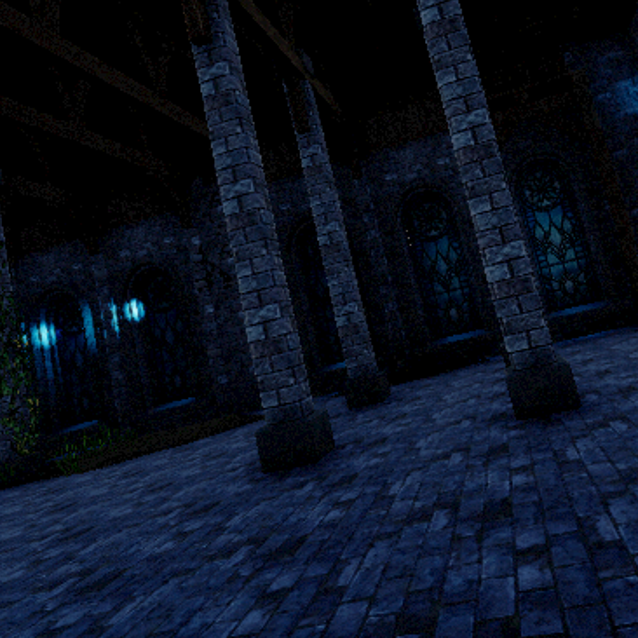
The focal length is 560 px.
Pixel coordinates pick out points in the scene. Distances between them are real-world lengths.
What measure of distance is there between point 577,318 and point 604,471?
9670mm

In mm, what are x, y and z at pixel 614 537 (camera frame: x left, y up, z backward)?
(-1563, -1136, -2920)

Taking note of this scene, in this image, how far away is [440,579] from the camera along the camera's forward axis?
121 inches

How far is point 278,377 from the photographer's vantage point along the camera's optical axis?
7.06 meters

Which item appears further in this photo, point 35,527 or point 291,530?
point 35,527

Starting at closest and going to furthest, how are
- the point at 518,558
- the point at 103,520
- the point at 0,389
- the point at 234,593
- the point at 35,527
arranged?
the point at 518,558
the point at 234,593
the point at 103,520
the point at 35,527
the point at 0,389

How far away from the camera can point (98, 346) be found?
17144 millimetres

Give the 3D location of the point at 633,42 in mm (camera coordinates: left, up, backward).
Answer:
(-7687, 6744, -11995)

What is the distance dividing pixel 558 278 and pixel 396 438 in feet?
27.9

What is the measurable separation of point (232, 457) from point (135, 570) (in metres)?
4.14

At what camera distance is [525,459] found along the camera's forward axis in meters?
4.69

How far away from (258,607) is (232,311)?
41.5ft

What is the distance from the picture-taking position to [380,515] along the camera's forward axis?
4374 millimetres

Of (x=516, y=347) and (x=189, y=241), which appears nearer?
(x=516, y=347)

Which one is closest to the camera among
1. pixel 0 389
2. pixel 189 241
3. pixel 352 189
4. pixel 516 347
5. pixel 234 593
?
pixel 234 593

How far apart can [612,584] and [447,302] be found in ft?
39.6

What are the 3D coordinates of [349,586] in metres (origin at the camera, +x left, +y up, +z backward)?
(-0.20, -1.46, -3.34)

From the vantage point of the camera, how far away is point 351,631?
2854 millimetres

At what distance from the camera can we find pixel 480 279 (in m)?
13.4

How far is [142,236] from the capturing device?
16.6 metres

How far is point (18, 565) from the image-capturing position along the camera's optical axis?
236 inches

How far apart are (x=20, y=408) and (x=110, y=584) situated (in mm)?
10056

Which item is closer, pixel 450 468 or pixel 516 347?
pixel 450 468
